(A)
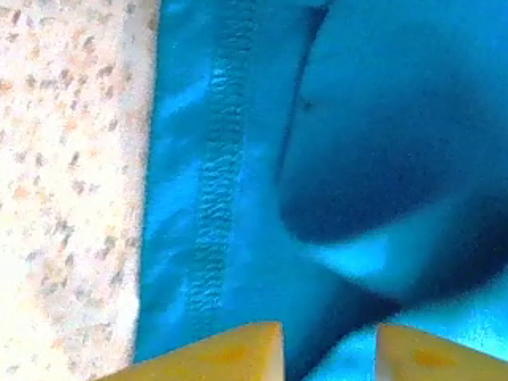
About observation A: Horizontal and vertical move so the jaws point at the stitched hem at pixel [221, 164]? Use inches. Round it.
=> left: 1 / up: 0
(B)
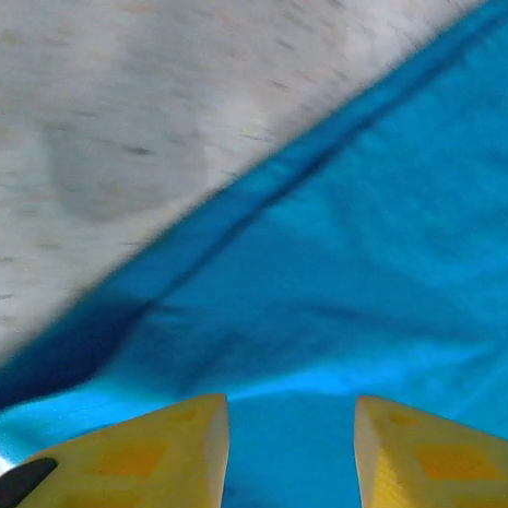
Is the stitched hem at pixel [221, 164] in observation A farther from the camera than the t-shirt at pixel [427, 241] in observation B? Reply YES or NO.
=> NO
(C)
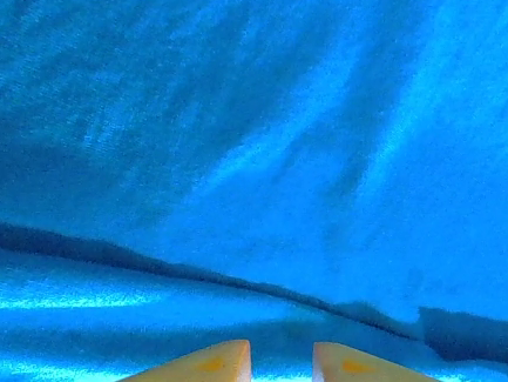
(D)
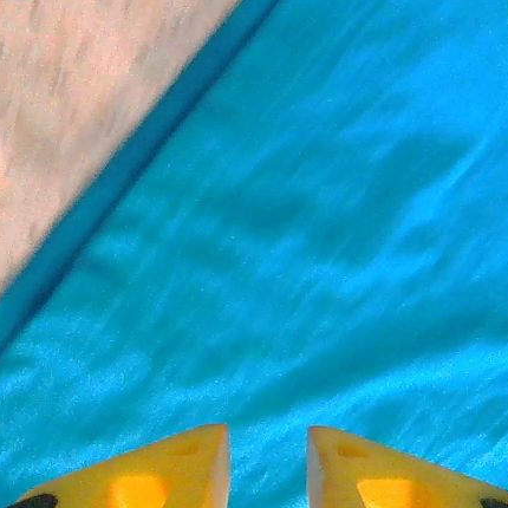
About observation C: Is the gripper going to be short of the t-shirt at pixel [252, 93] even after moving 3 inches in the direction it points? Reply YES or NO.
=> NO
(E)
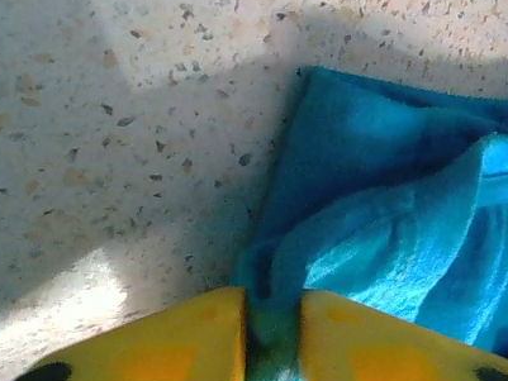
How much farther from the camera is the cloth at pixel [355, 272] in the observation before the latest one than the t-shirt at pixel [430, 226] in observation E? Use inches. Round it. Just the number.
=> 2
